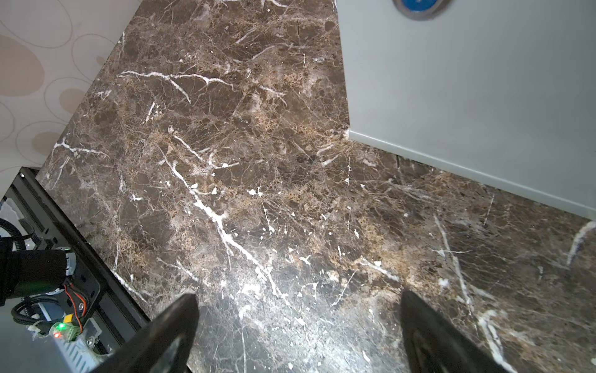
Seen from the camera, the spot at pixel (509, 198) lies at a depth of 20.6 centimetres.
By my estimate, the spot at pixel (397, 262) is 22.1 centimetres from the camera.
From the viewpoint of this photo, the spot at pixel (63, 257) is 33.7 centimetres away.
Between the spot at pixel (509, 198) and the spot at pixel (63, 257), the distance is 61.0 centimetres.
From where the picture was taken, the spot at pixel (169, 57) is about 41.2 centimetres away.
The estimated depth of the spot at pixel (528, 249) from the camera is 19.3 centimetres.
distance from the spot at pixel (408, 20) to the spot at pixel (397, 262) is roughly 20.0 centimetres
